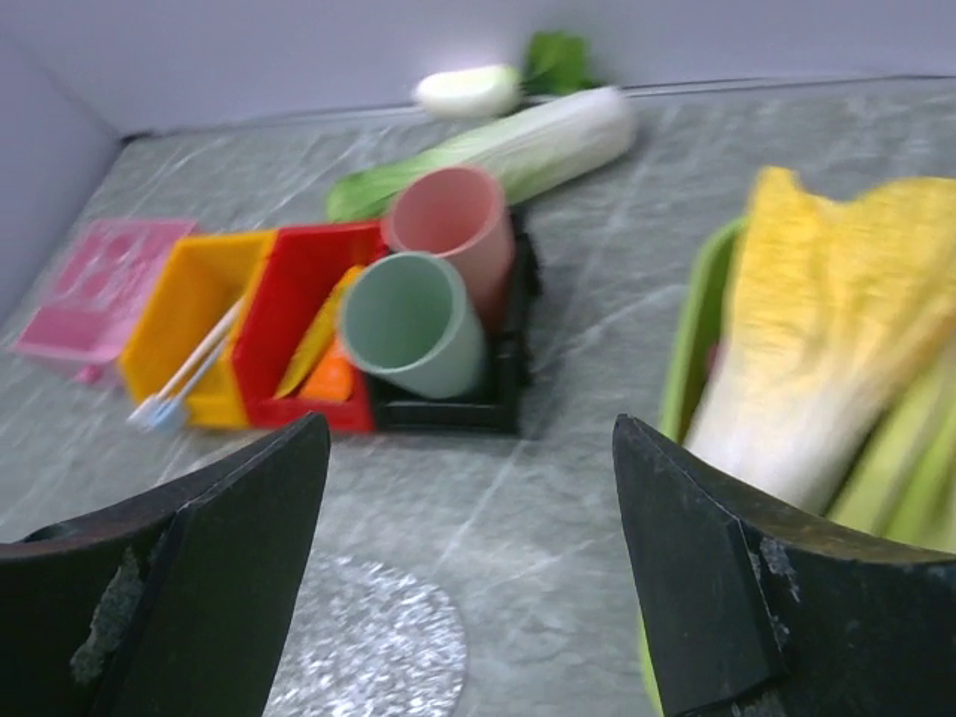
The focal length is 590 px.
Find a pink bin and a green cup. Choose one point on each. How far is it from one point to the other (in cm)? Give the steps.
Pink bin: pixel (78, 332), depth ≈ 63.4 cm
Green cup: pixel (410, 327), depth ≈ 43.5 cm
Gap across the image ≈ 39.0 cm
Depth gap = 63.4 − 43.5 = 19.9 cm
Straight-line distance = √(gap across the image² + depth gap²) = √(39.0² + 19.9²) = 43.8 cm
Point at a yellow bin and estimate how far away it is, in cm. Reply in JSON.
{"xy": [214, 269], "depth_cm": 60.3}
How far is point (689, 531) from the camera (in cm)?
9.1
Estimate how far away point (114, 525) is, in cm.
7.8
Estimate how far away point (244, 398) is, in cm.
49.3
